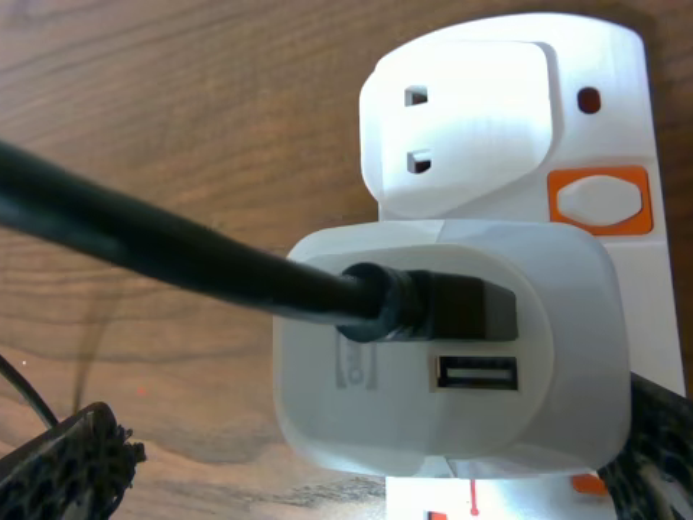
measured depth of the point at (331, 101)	165 millimeters
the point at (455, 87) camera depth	121 millimeters
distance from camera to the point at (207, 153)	188 millimeters
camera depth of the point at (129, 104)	212 millimeters
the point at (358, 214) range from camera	159 millimeters
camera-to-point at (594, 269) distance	82 millimeters
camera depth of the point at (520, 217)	110 millimeters
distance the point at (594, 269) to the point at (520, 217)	31 millimeters
